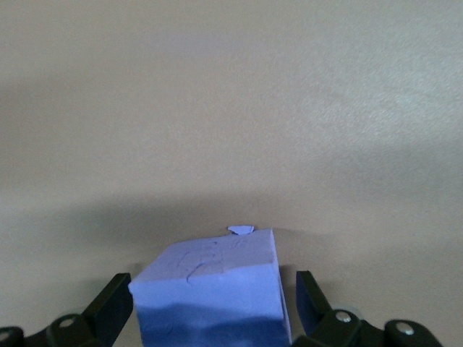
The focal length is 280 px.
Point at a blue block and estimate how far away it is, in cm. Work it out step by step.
Location: (211, 292)
Edges: (136, 308), (281, 287)
Apparent span = sqrt((281 - 136)^2 + (308 - 287)^2) = 147 px
True span: about 5.7 cm
Distance from the camera = focal length * true span / apparent span = 280 * 5.7 / 147 = 10.9 cm
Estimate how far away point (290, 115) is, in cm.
15.9
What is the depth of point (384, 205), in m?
0.153
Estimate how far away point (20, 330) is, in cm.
10.0
